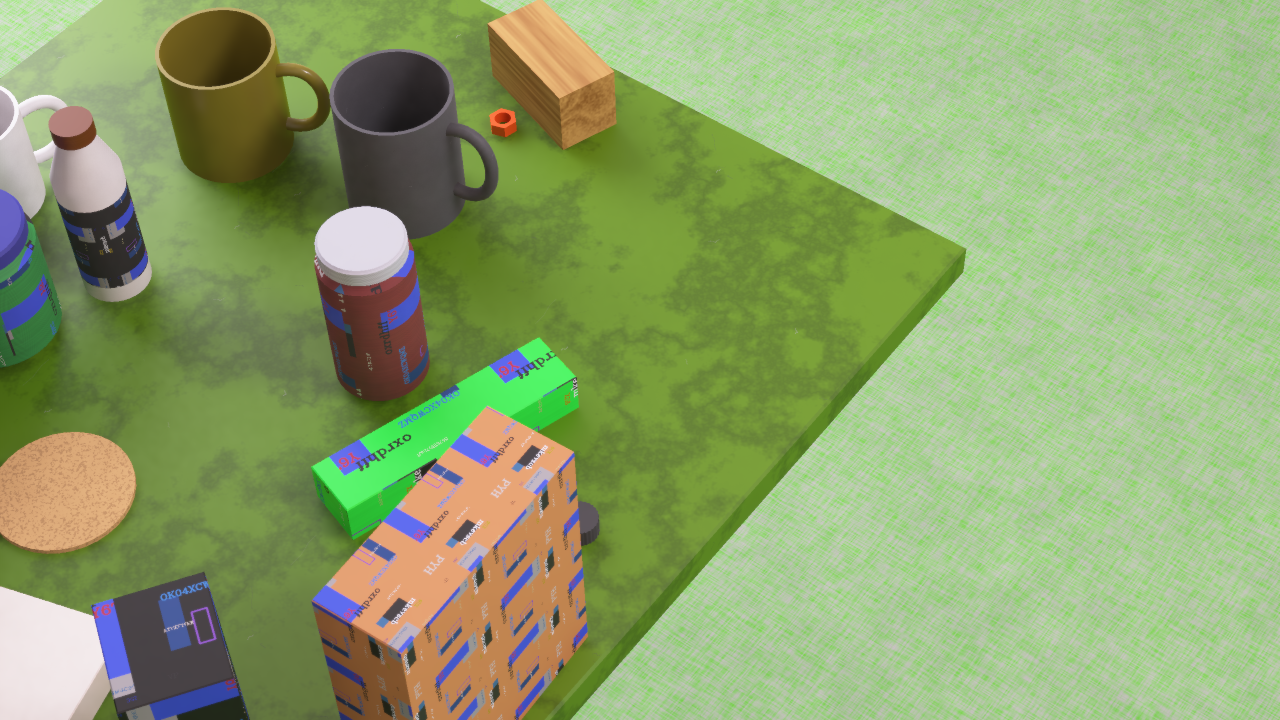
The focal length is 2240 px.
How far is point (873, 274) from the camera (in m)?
1.638
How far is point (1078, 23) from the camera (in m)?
2.870
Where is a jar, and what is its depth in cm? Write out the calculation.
Location: (371, 303)
Edges: (323, 311), (419, 295)
Size in pixels = sqrt((419 - 323)^2 + (311 - 295)^2) = 97 px
True size ≈ 6.5 cm
Depth = focal length * true size / size in pixels = 2240 * 6.5 / 97 = 150.1 cm
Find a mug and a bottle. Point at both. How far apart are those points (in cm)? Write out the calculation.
Mug: pixel (410, 158), depth ≈ 160.7 cm
Bottle: pixel (97, 208), depth ≈ 156.4 cm
Difference across the image ≈ 21.7 cm
Depth difference = 160.7 - 156.4 = 4.3 cm
Total distance = sqrt(difference across the image^2 + depth difference^2) = sqrt(21.7^2 + 4.3^2) = 22.1 cm
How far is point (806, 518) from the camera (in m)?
2.392
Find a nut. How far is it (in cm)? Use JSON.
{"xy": [503, 117], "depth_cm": 174.3}
